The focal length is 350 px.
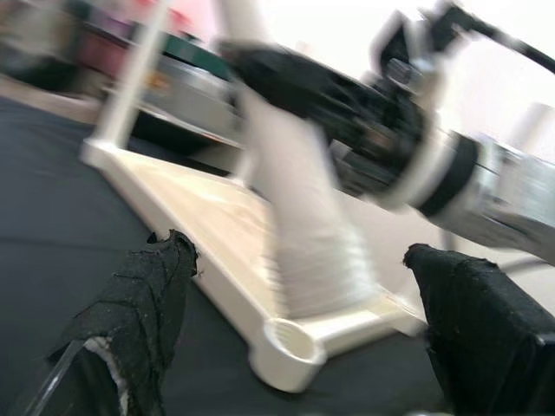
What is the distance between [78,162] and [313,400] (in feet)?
1.695

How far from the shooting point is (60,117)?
78.9 centimetres

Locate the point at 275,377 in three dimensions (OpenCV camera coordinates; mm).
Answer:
(-5, 151, 311)

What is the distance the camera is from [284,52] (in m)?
0.177

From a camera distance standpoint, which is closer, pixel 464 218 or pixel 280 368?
pixel 464 218

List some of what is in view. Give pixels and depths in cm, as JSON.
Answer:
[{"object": "socket", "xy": [290, 347], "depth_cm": 33.1}]

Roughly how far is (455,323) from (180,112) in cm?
92.0

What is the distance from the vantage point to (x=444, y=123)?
0.194m

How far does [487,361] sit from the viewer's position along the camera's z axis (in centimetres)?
6.9

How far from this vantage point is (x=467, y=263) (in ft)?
0.263

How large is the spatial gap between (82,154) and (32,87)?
482 mm

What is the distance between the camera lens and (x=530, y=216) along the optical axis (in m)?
0.196

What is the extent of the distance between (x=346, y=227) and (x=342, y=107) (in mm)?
62

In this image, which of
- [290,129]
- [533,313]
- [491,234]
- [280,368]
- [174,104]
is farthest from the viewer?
[174,104]

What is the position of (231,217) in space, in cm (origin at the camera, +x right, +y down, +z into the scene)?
(-8.7, 1.9, 62.9)

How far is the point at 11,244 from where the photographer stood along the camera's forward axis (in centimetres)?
31.6

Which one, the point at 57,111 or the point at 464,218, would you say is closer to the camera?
the point at 464,218

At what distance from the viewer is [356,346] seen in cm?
46.2
